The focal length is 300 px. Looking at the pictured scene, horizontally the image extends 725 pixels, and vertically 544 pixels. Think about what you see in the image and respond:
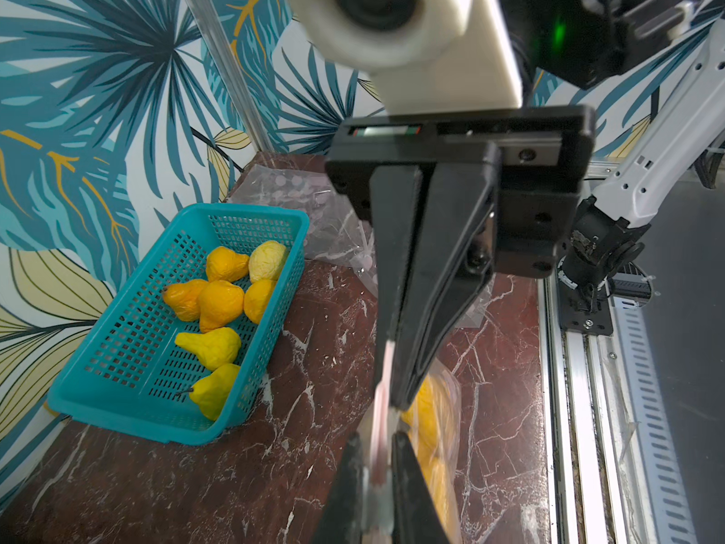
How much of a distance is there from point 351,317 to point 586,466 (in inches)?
14.72

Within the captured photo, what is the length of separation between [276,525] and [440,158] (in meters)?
0.455

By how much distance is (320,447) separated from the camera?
16.81 inches

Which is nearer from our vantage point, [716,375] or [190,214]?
[716,375]

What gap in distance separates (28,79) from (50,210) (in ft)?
0.545

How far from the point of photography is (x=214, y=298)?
50.4 cm

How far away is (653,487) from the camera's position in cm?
34.3

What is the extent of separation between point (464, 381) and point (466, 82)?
1.377 feet

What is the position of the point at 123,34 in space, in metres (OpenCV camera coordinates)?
(-0.409, -0.382, 0.540)

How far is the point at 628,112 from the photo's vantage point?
575mm

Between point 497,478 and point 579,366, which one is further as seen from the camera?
point 579,366

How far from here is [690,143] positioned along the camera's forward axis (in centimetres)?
30.3

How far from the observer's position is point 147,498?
0.427 metres

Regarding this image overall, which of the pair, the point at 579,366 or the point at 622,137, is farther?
the point at 622,137

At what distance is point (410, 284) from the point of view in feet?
0.345

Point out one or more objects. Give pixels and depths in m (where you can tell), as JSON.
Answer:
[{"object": "pear", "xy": [435, 423]}, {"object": "teal basket", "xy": [141, 377], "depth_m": 0.512}]

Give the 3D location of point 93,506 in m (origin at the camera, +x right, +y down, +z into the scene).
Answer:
(-0.364, 0.298, 0.433)

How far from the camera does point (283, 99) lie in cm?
77.4
